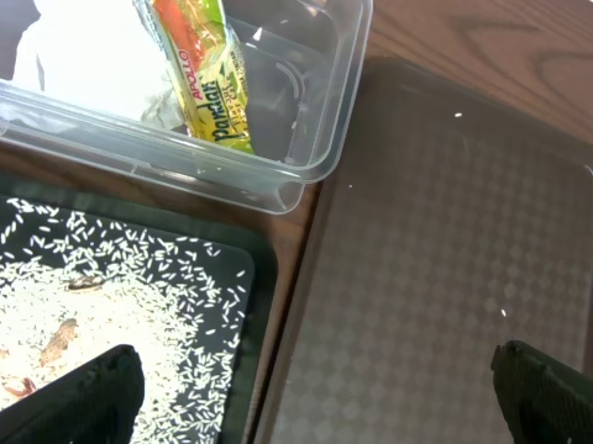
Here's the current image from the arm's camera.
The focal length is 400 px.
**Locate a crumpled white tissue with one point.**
column 78, row 56

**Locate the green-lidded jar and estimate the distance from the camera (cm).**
This photo doesn't show any green-lidded jar.

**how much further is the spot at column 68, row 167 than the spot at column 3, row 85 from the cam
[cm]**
The range offset of the spot at column 68, row 167 beyond the spot at column 3, row 85 is 9.5 cm.

